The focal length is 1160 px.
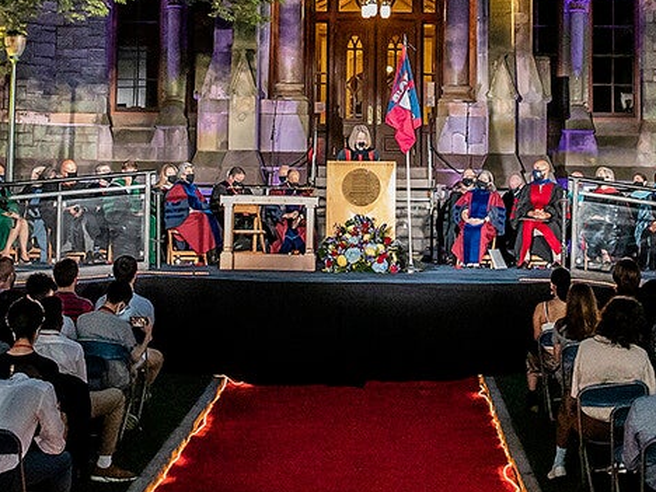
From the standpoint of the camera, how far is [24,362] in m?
7.60

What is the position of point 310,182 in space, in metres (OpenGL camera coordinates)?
(-0.29, 1.18, -22.09)

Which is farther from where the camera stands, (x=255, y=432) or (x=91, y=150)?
(x=91, y=150)

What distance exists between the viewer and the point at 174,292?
49.0 feet

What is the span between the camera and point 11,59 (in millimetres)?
21713

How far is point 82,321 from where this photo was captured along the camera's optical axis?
383 inches

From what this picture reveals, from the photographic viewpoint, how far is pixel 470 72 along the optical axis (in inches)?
900

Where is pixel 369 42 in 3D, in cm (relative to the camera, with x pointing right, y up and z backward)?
(89, 432, -2482)

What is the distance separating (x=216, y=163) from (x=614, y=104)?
882 cm

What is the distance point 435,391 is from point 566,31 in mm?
14494

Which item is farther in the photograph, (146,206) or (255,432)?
(146,206)

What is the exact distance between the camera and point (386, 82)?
24.7m

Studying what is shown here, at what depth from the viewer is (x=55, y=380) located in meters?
7.99

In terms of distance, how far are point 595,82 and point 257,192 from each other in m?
9.23

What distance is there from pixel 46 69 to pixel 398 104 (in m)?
9.35

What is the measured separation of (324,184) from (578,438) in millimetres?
12433

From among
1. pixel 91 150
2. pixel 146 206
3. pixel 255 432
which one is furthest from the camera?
pixel 91 150

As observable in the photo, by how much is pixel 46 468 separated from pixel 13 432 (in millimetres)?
586

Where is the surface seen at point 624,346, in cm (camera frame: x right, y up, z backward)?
(208, -72, -803)

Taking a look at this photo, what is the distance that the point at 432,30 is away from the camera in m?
25.1

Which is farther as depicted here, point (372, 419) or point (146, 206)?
point (146, 206)

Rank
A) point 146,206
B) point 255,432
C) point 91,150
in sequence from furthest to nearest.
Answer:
point 91,150
point 146,206
point 255,432

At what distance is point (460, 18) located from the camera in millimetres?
22813
